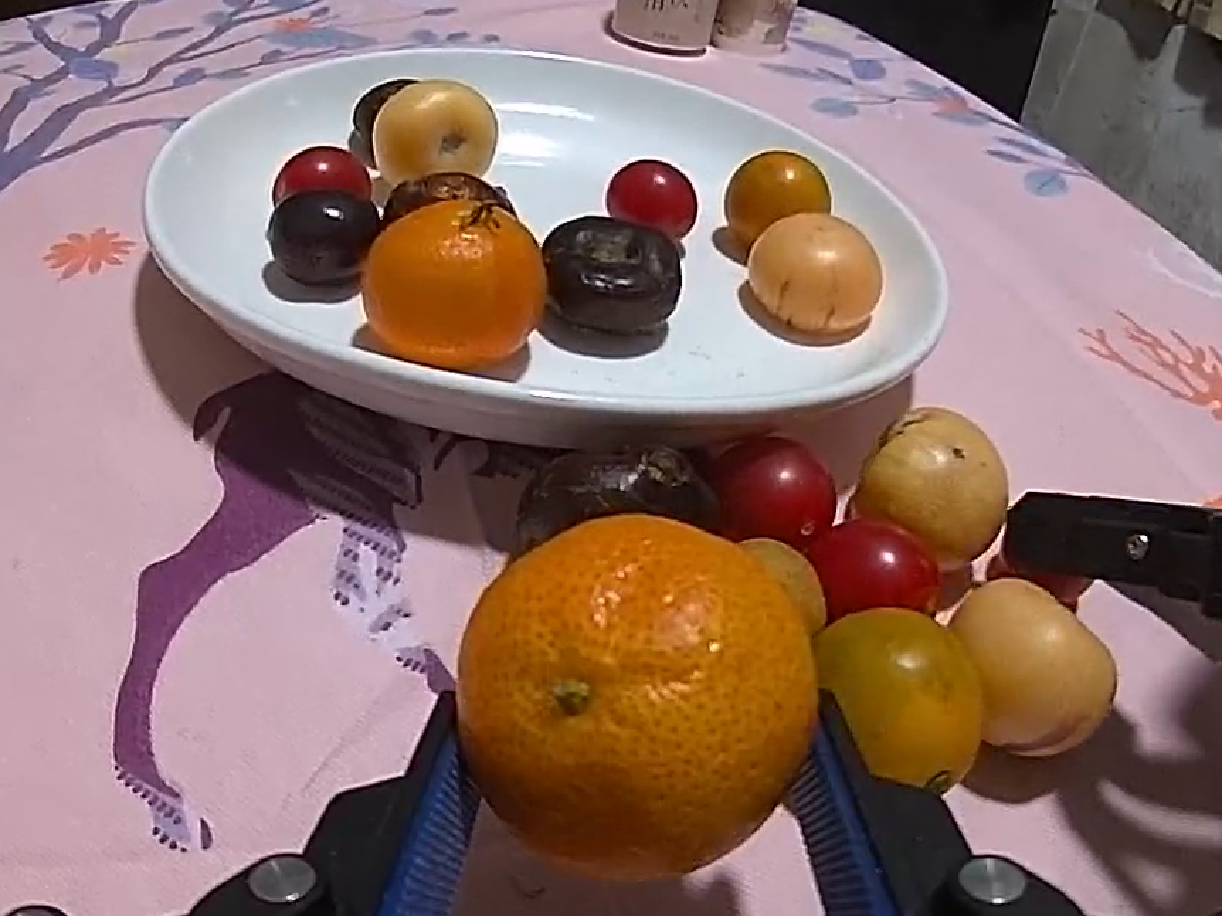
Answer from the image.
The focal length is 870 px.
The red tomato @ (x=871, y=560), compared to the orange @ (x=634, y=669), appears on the right side in the image.
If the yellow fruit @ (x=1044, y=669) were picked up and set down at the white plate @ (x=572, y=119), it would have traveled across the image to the left.
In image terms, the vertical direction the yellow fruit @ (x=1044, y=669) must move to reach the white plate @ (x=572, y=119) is up.
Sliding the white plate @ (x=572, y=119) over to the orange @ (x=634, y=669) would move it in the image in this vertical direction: down.
